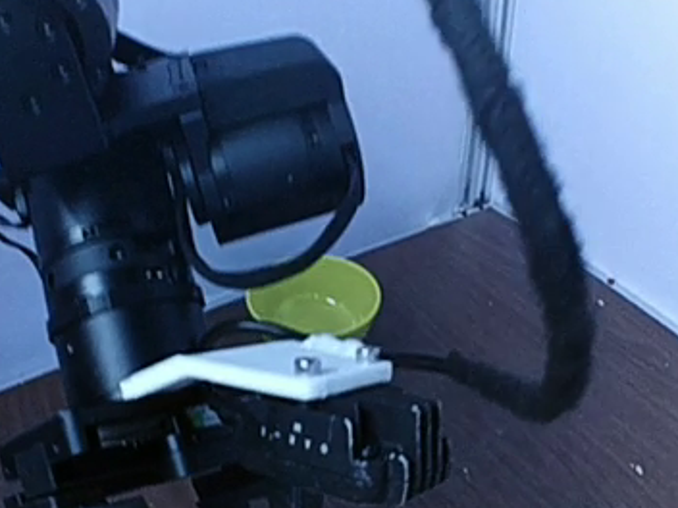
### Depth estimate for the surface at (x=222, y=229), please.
22.4 centimeters

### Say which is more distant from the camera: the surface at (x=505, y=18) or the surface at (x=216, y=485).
the surface at (x=505, y=18)

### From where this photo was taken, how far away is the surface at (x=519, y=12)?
69.0 centimeters

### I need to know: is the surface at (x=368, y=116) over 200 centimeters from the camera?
no

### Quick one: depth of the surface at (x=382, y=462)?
14.3 centimeters

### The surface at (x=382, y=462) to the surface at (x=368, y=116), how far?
58.0 centimeters

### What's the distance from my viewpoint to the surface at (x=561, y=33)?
65.1 centimeters

